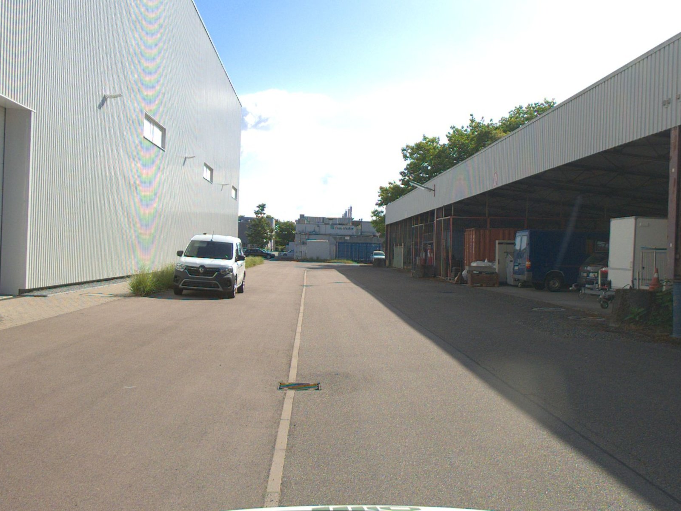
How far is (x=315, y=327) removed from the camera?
14.2 m

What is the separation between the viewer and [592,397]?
7244mm

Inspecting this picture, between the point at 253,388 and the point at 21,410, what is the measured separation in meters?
2.65

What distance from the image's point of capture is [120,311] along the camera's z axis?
590 inches

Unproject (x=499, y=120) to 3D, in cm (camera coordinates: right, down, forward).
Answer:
(1772, -1436, 7678)

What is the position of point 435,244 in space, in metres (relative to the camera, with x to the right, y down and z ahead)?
(5.55, -0.64, 40.31)

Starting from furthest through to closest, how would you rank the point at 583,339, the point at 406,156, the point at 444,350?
the point at 406,156, the point at 583,339, the point at 444,350

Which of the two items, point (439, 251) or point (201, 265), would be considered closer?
point (201, 265)

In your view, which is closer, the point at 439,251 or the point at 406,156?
the point at 439,251

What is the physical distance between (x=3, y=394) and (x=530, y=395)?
536cm

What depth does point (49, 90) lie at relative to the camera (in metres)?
17.9

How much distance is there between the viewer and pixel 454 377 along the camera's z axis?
8.47 m

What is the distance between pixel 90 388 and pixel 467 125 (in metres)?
73.3

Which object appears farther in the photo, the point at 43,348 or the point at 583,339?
the point at 583,339

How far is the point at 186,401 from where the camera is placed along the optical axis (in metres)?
6.97

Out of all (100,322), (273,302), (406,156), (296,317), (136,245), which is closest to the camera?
(100,322)

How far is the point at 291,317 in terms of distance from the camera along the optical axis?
52.1ft

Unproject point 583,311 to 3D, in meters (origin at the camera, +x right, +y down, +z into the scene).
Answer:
(6.18, 1.35, 17.55)

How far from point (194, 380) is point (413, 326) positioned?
6.74 m

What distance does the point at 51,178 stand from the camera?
18347 mm

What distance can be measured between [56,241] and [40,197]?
165 cm

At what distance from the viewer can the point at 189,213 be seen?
39251mm

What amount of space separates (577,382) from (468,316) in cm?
815
